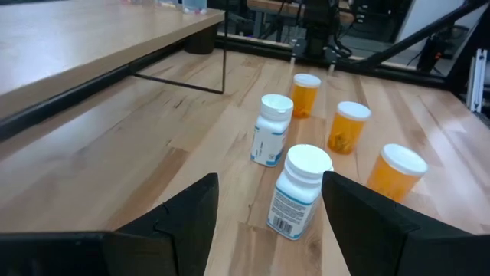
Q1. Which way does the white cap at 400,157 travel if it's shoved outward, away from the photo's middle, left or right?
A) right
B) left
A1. A

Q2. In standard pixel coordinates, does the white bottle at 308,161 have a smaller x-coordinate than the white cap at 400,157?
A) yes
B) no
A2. A

